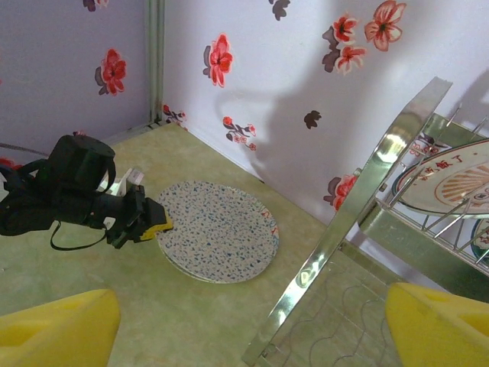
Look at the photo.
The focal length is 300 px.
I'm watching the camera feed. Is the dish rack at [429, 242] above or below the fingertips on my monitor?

above

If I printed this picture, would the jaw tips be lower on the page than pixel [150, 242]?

yes

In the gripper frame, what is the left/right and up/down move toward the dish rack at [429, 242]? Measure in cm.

12.6 cm to the right, then 5.2 cm down

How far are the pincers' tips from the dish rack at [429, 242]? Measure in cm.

roughly 16.9 cm

